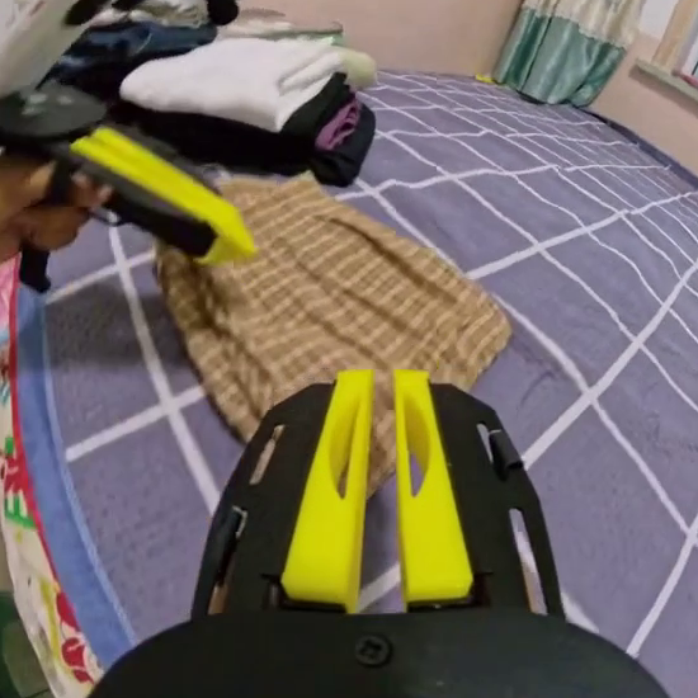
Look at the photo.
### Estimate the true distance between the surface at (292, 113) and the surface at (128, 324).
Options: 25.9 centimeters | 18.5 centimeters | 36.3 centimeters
36.3 centimeters

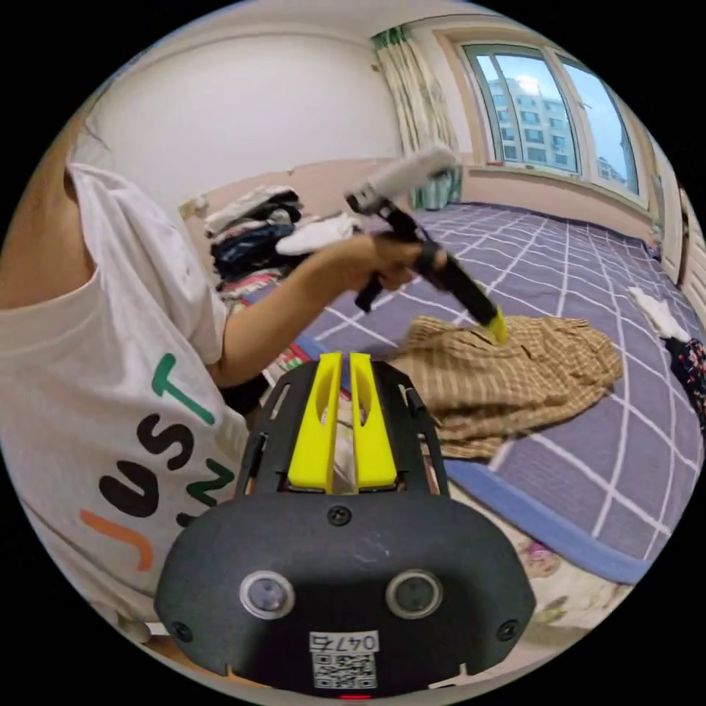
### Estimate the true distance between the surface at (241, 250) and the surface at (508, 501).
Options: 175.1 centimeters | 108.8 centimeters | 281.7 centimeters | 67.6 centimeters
108.8 centimeters

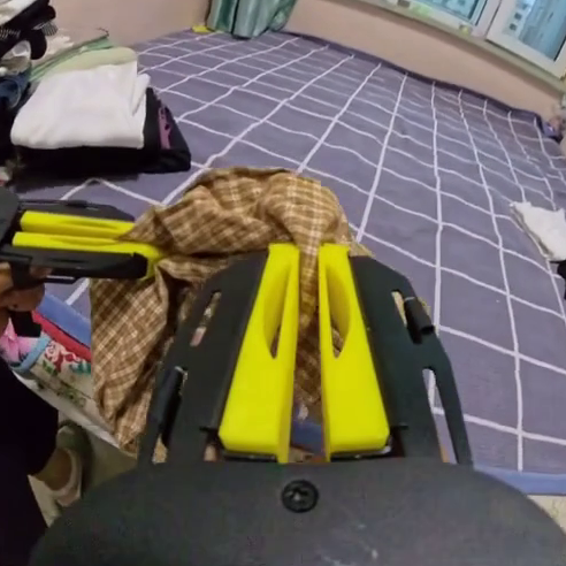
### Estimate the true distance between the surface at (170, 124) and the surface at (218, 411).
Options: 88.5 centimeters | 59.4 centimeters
88.5 centimeters

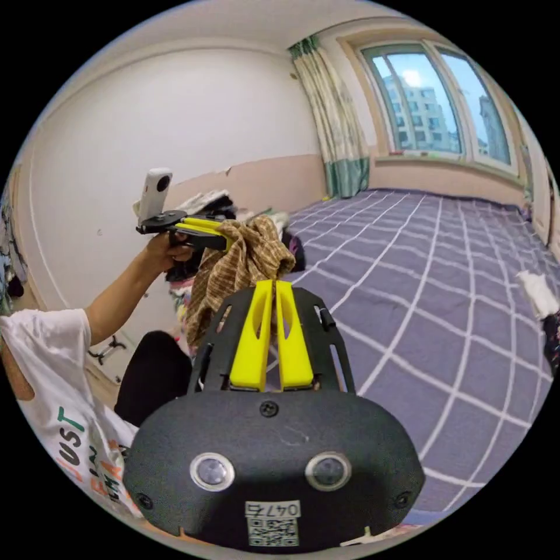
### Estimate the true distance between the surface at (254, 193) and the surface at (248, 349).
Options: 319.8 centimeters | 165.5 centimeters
165.5 centimeters

